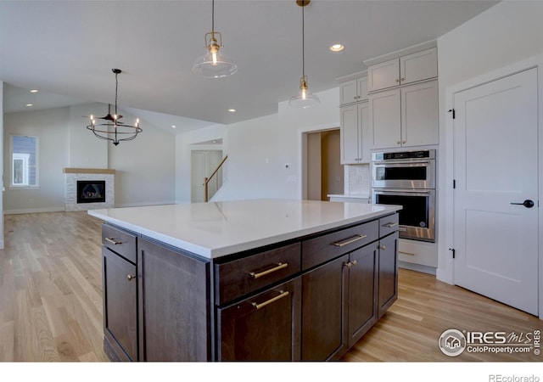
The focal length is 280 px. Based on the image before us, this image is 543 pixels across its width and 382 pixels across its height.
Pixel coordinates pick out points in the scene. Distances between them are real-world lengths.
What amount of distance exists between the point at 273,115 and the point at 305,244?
5652mm

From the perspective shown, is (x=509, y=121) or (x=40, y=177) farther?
(x=40, y=177)

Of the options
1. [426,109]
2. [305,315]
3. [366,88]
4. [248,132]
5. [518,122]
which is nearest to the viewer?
[305,315]

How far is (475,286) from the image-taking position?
2.64 m

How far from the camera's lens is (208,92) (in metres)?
4.86

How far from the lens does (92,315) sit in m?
2.24

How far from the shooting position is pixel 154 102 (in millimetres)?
5418

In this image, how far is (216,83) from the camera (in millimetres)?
4395

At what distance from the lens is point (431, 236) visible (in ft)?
10.2

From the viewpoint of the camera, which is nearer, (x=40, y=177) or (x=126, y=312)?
(x=126, y=312)

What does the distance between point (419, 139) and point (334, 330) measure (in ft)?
8.31

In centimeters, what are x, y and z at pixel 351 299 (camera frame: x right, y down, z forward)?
(46, 63, 160)

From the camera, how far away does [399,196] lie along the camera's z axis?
3.38m

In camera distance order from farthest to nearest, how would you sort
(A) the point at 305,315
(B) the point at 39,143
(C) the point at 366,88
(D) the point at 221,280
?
1. (B) the point at 39,143
2. (C) the point at 366,88
3. (A) the point at 305,315
4. (D) the point at 221,280

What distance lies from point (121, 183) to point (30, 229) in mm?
4635

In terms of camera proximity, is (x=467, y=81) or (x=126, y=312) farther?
(x=467, y=81)

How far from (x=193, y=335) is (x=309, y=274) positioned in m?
0.55

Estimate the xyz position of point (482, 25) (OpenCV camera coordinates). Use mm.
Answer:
(1926, -1507, 2531)

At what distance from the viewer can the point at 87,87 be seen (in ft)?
14.6

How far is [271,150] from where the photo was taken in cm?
657

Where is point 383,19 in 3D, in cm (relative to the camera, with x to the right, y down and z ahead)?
(106, -162, 263)

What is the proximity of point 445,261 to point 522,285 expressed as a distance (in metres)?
0.71

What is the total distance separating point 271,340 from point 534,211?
237 centimetres
